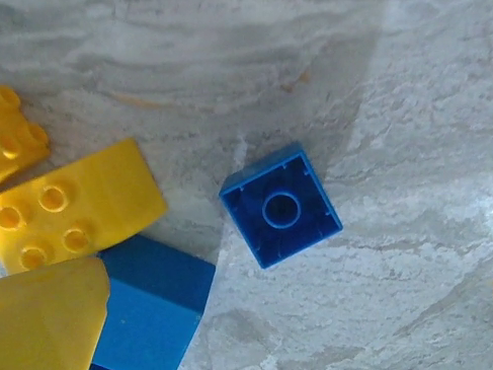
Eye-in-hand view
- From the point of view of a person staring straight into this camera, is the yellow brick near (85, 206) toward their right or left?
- Right.
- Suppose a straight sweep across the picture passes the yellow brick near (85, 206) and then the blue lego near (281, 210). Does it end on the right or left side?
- Right.
